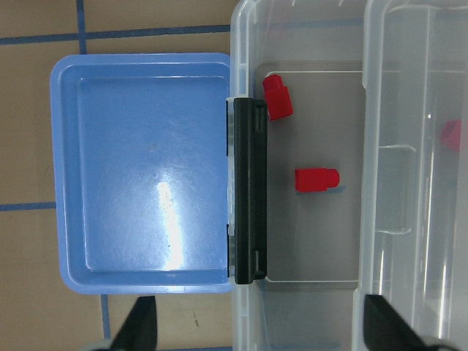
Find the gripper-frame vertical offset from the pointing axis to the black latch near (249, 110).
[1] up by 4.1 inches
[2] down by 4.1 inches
1
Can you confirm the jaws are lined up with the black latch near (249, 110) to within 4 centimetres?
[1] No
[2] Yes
1
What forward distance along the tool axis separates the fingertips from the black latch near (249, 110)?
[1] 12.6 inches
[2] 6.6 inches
2
